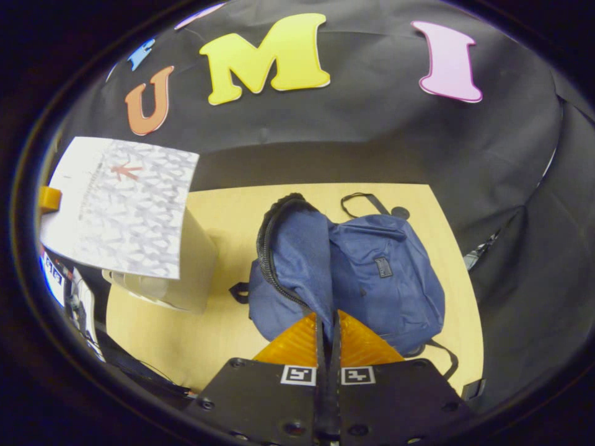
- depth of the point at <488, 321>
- Somewhere near 444 millimeters.
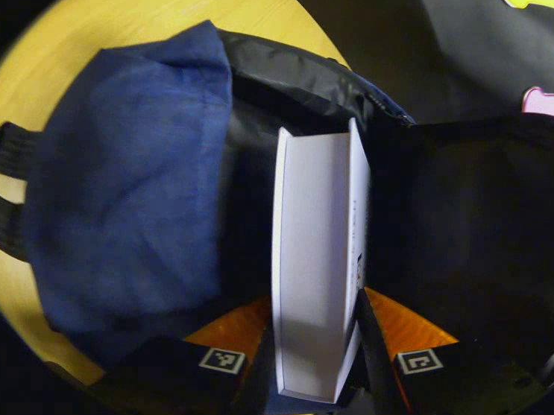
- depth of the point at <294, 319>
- Somewhere near 100 millimeters.
